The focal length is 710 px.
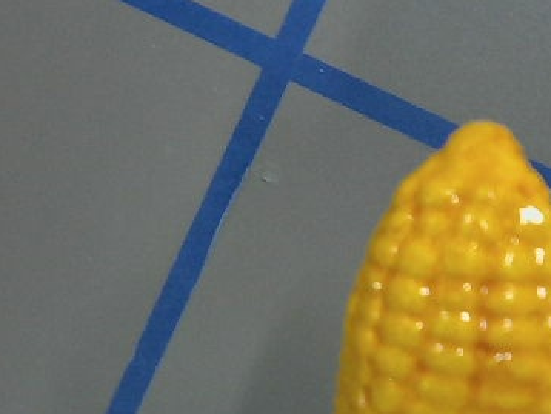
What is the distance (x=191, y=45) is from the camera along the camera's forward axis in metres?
0.240

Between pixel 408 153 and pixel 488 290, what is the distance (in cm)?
11.2

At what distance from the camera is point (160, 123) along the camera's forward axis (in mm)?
244

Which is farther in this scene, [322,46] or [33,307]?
[33,307]

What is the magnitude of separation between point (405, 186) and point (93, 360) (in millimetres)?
157

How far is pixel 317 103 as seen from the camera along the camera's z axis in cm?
23.4

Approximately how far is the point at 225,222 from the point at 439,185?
120 millimetres

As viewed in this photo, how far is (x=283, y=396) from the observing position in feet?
0.799

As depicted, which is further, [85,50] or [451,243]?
[85,50]

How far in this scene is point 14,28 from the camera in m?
0.251

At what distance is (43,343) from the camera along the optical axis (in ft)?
0.846

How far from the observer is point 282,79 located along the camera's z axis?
23.5 cm

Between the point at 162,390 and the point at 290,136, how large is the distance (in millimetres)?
99

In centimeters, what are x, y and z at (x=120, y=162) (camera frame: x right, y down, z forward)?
(-5.2, -1.5, 24.8)

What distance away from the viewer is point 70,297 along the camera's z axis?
0.255 meters

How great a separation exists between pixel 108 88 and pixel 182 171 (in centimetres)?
3.8

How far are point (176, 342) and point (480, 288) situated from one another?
0.148 m

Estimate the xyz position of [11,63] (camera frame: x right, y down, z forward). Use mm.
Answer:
(-90, -49, 252)

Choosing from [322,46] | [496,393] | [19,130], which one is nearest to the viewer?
[496,393]

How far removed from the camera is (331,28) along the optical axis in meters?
0.231

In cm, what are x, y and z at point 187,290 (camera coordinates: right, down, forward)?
(-3.0, 2.9, 24.7)

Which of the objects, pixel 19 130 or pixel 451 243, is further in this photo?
pixel 19 130

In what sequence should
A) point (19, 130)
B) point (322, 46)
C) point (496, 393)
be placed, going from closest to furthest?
point (496, 393) < point (322, 46) < point (19, 130)
